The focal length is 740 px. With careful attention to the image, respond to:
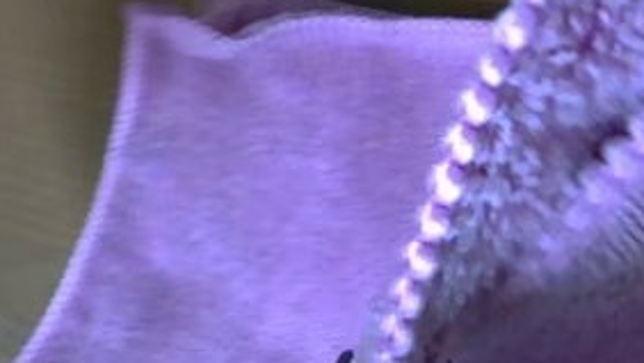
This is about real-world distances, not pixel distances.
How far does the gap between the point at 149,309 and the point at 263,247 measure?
0.038 meters

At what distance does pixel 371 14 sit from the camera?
0.195m

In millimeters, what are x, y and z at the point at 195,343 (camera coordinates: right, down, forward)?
(-32, 42, 201)

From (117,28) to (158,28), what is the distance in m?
0.023

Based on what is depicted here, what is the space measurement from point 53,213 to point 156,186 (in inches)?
1.82

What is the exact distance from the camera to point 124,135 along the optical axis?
8.57 inches

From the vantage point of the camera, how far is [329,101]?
0.186 meters

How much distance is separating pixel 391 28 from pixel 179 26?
0.067 m

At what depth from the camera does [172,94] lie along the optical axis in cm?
21.1

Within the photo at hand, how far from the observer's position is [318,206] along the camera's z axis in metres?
0.187

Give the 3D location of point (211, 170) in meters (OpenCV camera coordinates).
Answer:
(-0.029, -0.003, 0.201)

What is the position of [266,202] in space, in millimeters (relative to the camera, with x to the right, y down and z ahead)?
(-14, 5, 193)

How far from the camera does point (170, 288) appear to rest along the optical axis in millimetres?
205

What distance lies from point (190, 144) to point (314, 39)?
0.045 metres

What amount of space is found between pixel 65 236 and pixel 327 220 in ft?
0.304

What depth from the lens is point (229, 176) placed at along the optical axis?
0.198 meters

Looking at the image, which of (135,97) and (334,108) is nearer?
(334,108)

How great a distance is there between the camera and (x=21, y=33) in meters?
0.250

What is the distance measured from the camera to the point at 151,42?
218 millimetres
